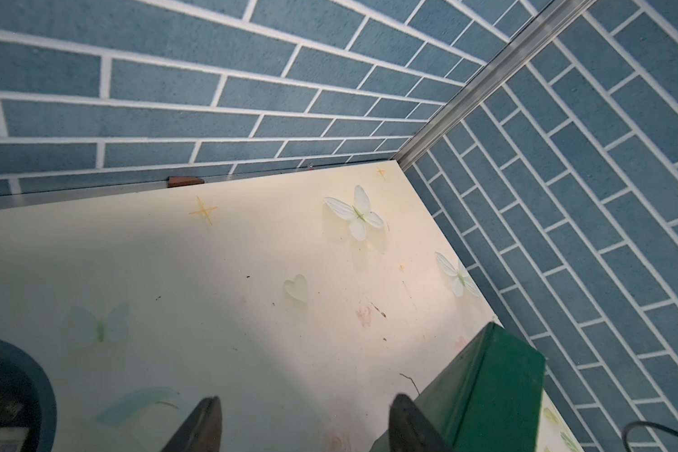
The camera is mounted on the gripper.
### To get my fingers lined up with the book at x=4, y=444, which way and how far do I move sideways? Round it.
18 cm to the left.

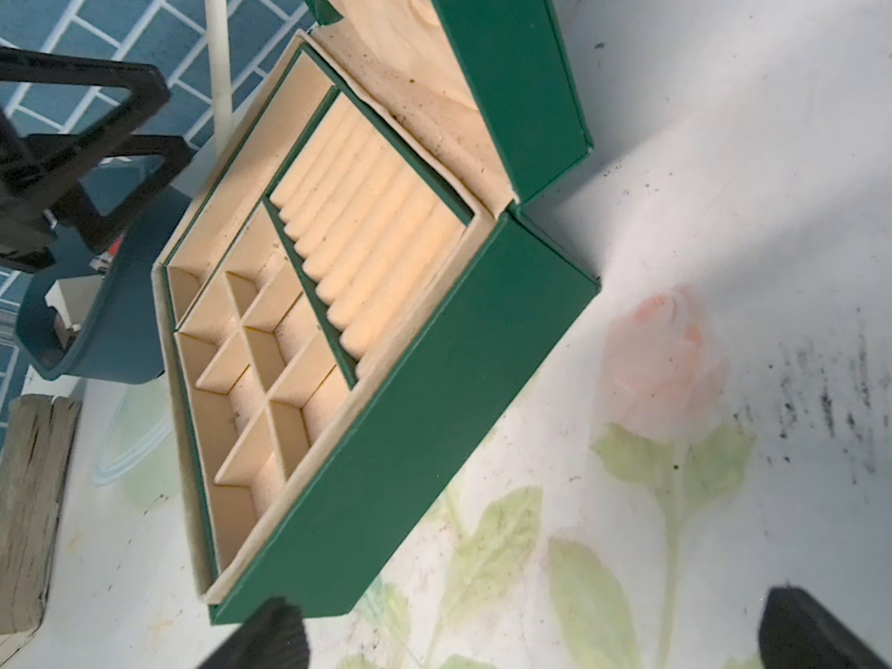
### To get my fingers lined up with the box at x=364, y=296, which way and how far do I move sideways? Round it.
6 cm to the left.

